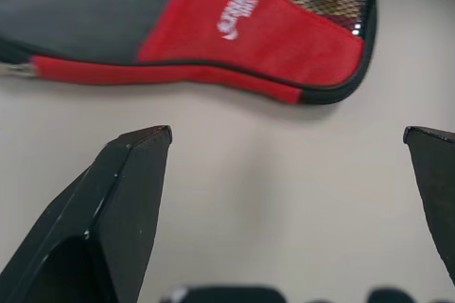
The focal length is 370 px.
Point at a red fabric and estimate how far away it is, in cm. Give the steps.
Pixel: (52, 69)
Opposite edges: (35, 64), (299, 89)
Apparent size = √((299 − 35)² + (89 − 64)²) = 265 px
Physical size ≈ 14.3 cm
Distance = focal length × physical size / apparent size = 370 × 14.3 / 265 = 20.0 cm
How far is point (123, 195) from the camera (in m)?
0.07
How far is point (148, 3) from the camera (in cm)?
23.6
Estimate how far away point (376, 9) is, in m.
0.25
